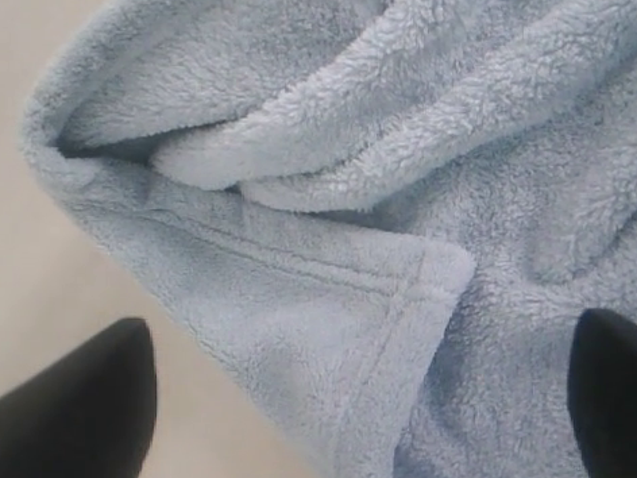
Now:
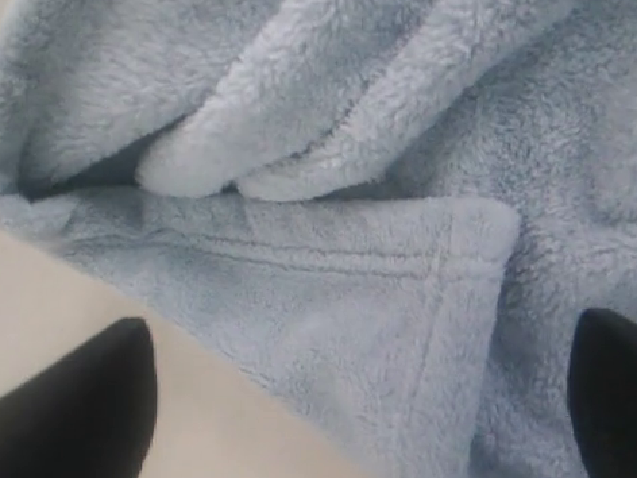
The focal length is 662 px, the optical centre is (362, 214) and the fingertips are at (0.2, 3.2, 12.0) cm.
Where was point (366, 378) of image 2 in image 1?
[323, 365]
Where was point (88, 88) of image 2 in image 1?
[151, 78]
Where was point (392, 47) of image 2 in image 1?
[406, 111]
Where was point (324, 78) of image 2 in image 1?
[353, 121]
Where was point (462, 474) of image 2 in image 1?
[391, 451]
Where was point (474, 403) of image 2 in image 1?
[413, 396]
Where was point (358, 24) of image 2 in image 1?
[390, 88]
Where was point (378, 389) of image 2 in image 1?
[332, 376]
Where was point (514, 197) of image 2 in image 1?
[473, 248]
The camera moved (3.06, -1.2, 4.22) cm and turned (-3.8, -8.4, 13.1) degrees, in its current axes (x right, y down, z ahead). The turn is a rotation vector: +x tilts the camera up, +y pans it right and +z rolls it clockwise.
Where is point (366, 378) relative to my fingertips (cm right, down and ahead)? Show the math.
In image 1: (323, 365)
Lens distortion: small
Without the rotation = (323, 365) rotated by (3.8, 8.4, -13.1) degrees = (449, 314)
Shift in x = 449 - 366 = 83 px
Pixels from centre = 449 - 362 = 87 px
Depth = (focal length * move right - pixels from centre * move ahead) / shift = (662 * 3.06 - 87 * 4.22) / 83 = (2025.72 - 367.14) / 83 = 1658.58 / 83 = 20.0 cm
Right of the camera = (x - centre x) * depth / focal length = (366 - 362) * 20.0 / 662 = 0.1 cm
Down from the camera = (y - centre y) * depth / focal length = (378 - 214) * 20.0 / 662 = 5.0 cm
Offset = (right, down, depth) - fingertips = (0.1, 5.0, 20.0) - (0.2, 3.2, 12.0) = (-0.1, 1.8, 8.0) cm
Would the fingertips close on that exact spot? no
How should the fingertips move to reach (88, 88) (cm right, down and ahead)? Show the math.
In image 1: (151, 78)
Lens distortion: small
Without the rotation = (151, 78) rotated by (3.8, 8.4, -13.1) degrees = (222, 78)
Shift in x = 222 - 88 = 134 px
Pixels from centre = 222 - 362 = -140 px
Depth = (focal length * move right - pixels from centre * move ahead) / shift = (662 * 3.06 - (-140) * 4.22) / 134 = (2025.72 - (-590.8)) / 134 = 2616.52 / 134 = 19.5 cm
Right of the camera = (x - centre x) * depth / focal length = (88 - 362) * 19.5 / 662 = -8.1 cm
Down from the camera = (y - centre y) * depth / focal length = (88 - 214) * 19.5 / 662 = -3.7 cm
Offset = (right, down, depth) - fingertips = (-8.1, -3.7, 19.5) - (0.2, 3.2, 12.0) = (-8.3, -6.9, 7.5) cm
Would the fingertips close on that exact spot? no
